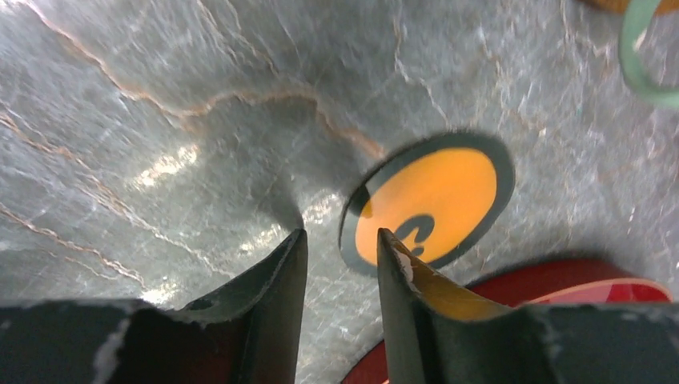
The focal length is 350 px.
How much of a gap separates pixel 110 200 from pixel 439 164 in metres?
0.129

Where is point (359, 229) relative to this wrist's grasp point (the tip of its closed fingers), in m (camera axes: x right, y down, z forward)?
(0.009, -0.002, 0.011)

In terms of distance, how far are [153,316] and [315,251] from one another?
5.01 inches

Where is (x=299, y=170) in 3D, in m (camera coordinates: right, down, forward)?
(-0.018, -0.009, 0.134)

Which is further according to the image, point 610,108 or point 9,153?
point 610,108

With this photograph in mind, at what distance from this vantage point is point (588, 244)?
226 millimetres

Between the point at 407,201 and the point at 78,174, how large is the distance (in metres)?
0.125

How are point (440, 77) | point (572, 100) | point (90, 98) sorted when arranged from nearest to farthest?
point (90, 98) → point (440, 77) → point (572, 100)

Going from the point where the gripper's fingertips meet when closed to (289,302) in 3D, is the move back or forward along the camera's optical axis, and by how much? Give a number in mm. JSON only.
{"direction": "back", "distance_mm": 51}

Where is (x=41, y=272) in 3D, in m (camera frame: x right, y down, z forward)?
(-0.115, 0.030, 0.129)

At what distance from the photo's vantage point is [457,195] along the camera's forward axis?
16.5 centimetres

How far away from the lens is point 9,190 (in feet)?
0.360

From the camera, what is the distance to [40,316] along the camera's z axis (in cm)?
3.4

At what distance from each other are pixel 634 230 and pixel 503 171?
0.467 feet

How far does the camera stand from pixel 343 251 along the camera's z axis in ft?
0.546

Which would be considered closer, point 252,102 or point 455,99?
point 252,102

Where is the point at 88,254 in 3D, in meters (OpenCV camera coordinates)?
(-0.097, 0.023, 0.130)

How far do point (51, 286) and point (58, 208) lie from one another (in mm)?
39

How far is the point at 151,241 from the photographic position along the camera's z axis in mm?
135

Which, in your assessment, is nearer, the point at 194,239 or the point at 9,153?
the point at 9,153

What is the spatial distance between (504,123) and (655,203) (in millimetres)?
152

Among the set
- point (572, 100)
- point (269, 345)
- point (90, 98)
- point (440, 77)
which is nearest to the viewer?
point (269, 345)

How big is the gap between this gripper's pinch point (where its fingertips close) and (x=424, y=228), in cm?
4.8

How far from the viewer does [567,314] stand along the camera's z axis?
3.4 centimetres

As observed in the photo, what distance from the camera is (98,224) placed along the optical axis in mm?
125

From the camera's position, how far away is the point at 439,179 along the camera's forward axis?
15.6 cm

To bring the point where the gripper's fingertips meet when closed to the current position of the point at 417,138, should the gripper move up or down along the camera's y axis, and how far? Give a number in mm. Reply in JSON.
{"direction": "up", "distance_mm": 41}
